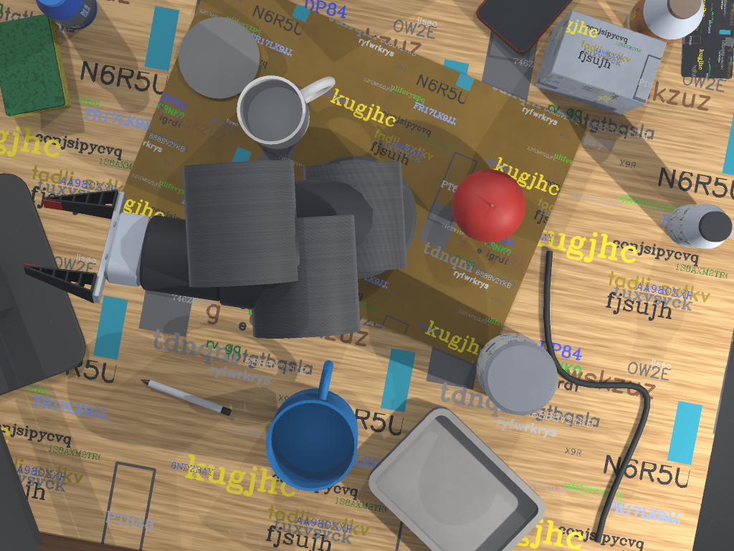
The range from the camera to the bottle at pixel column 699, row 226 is 5.0 ft.
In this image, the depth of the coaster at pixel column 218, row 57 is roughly 5.3 ft.
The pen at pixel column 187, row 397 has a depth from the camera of 5.4 ft.
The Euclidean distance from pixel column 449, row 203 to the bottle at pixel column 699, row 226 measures 0.9 ft.
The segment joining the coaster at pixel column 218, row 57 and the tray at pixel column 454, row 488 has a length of 1.7 ft.
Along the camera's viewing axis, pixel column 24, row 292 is 5.4 ft out.
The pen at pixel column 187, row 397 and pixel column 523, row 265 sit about 1.3 ft from each other.
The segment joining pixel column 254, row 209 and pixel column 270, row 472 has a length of 1.4 ft.
